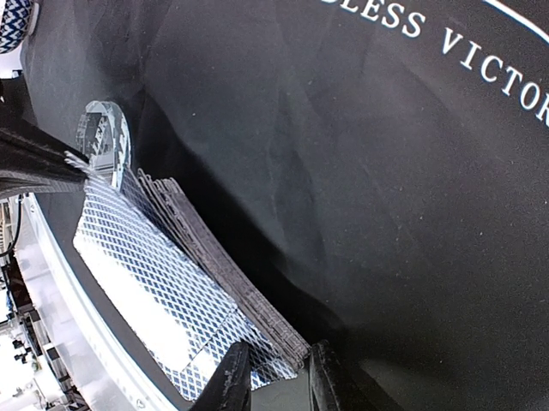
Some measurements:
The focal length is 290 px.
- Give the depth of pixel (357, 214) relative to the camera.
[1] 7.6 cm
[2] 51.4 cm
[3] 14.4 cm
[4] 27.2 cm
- [1]
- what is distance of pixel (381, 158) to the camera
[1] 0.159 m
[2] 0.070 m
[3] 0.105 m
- [2]
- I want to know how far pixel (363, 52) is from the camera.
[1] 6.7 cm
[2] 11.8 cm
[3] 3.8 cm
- [1]
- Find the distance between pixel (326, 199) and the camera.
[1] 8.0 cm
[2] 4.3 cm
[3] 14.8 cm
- [1]
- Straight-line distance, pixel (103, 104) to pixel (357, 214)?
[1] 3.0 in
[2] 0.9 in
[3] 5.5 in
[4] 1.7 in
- [3]
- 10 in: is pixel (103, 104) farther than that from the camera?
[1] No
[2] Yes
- [1]
